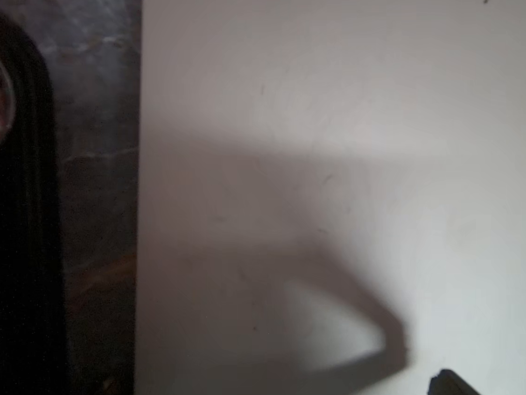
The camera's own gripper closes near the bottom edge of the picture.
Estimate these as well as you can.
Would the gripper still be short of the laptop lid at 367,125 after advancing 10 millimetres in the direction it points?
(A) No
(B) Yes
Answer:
B
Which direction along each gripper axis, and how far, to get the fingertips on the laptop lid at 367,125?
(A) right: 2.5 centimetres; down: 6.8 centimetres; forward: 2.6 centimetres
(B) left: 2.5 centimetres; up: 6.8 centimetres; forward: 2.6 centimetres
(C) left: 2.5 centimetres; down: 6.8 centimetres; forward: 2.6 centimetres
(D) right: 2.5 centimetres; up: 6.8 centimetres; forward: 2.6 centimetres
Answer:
D
